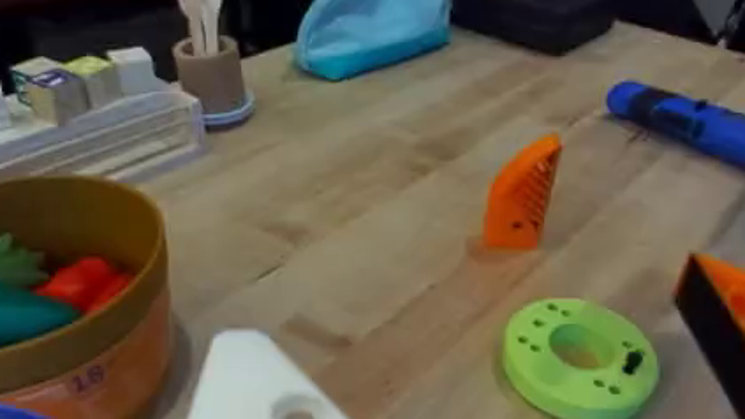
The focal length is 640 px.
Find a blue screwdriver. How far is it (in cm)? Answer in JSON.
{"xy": [717, 129], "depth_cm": 59.0}
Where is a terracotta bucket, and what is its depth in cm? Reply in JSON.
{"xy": [13, 396], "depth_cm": 26.6}
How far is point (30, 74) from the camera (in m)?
0.495
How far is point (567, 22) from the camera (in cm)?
78.3
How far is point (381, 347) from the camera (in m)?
0.396
